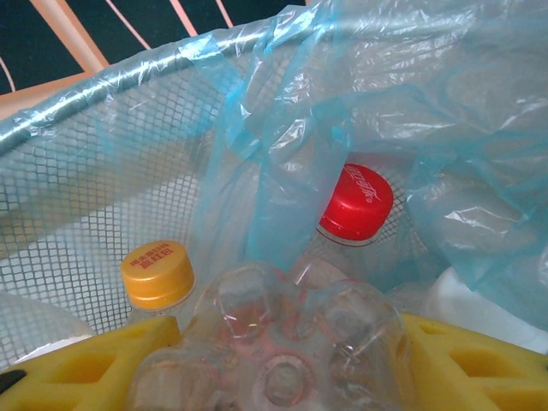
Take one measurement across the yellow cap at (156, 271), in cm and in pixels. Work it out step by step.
Physical size ~ 3.0 cm
Opposite edges: (147, 243), (168, 306)
Apparent size = sqrt((168 - 147)**2 + (306 - 243)**2) = 66 px
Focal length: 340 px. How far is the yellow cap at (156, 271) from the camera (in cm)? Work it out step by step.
Depth = focal length * physical size / apparent size = 340 * 3.0 / 66 = 15.5 cm
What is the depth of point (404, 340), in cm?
7.7
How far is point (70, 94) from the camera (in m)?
0.121
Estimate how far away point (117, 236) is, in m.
0.158
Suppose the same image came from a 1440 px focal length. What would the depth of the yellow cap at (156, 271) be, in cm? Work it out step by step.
Depth = focal length * physical size / apparent size = 1440 * 3.0 / 66 = 65.5 cm
